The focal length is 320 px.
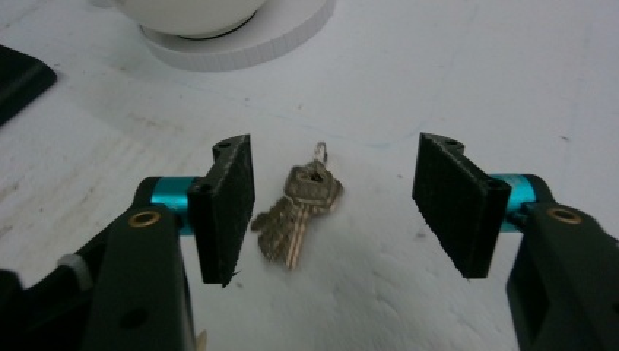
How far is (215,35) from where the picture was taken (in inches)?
9.01

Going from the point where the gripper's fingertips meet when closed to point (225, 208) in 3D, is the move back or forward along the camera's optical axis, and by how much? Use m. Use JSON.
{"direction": "back", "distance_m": 0.030}

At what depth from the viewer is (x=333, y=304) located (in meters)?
0.137

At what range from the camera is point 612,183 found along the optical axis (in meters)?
0.150

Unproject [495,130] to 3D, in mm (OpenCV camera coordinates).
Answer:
(102, -24, 173)

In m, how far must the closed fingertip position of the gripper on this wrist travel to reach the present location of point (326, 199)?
0.046

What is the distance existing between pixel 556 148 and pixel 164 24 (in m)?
0.241

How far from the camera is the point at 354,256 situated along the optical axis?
0.147 m

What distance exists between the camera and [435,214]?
0.318 ft

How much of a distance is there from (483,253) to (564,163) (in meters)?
0.118

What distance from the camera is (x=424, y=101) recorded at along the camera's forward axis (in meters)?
0.191

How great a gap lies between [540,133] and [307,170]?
4.99 inches

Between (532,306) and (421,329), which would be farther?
(421,329)

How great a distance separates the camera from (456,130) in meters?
0.177

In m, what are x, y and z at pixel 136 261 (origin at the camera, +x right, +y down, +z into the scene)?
(-0.033, 0.016, 0.060)

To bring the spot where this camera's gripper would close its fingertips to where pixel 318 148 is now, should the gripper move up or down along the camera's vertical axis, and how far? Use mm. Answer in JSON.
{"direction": "up", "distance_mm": 22}

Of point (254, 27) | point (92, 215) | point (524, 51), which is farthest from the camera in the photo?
point (254, 27)

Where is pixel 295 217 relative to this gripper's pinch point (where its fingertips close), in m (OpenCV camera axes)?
(-0.016, 0.014, 0.045)

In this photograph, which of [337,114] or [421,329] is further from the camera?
[337,114]

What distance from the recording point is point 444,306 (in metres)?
0.131

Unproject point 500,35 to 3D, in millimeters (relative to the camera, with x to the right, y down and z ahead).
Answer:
(129, -94, 213)

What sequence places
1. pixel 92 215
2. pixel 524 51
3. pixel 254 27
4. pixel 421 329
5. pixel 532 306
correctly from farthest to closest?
pixel 254 27
pixel 524 51
pixel 92 215
pixel 421 329
pixel 532 306

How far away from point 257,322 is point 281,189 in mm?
66

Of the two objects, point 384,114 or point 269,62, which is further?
point 269,62

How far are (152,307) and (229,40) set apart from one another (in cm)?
21.5

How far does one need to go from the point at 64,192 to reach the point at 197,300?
116mm

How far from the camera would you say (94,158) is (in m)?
0.201
